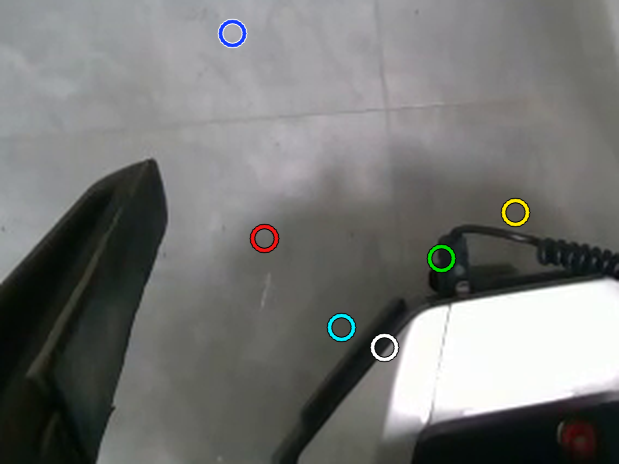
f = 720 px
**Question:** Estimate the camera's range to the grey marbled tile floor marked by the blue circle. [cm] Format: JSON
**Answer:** {"answer_cm": 75.6}

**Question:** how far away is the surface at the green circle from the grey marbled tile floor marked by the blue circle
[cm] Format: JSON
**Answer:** {"answer_cm": 34.7}

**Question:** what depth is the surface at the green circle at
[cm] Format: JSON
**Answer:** {"answer_cm": 58.1}

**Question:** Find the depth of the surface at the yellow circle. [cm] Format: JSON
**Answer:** {"answer_cm": 79.1}

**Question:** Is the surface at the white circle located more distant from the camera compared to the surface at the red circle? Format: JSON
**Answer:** {"answer": false}

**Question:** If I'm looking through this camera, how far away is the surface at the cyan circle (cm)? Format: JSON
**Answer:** {"answer_cm": 77.9}

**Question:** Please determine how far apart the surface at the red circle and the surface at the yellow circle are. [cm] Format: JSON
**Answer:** {"answer_cm": 28.4}

